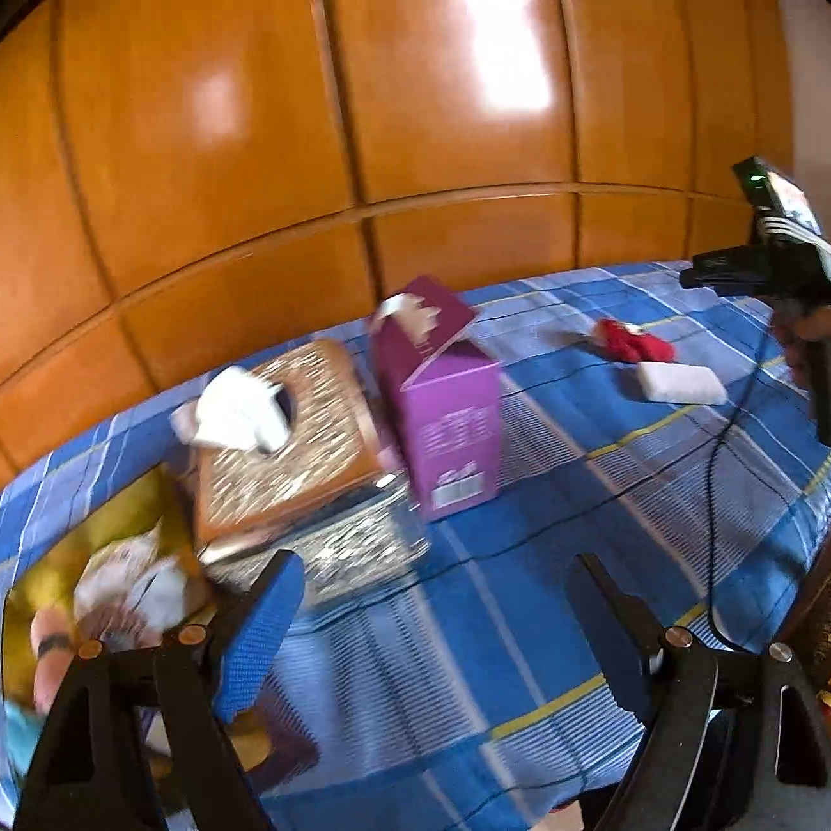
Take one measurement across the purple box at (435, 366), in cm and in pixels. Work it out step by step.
True size ≈ 16.3 cm
Edges: (407, 285), (482, 501)
Size in the image = √((482 − 407)² + (501 − 285)²) = 229 px
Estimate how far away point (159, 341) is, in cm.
46.1
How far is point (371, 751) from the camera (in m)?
0.169
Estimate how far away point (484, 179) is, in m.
0.507
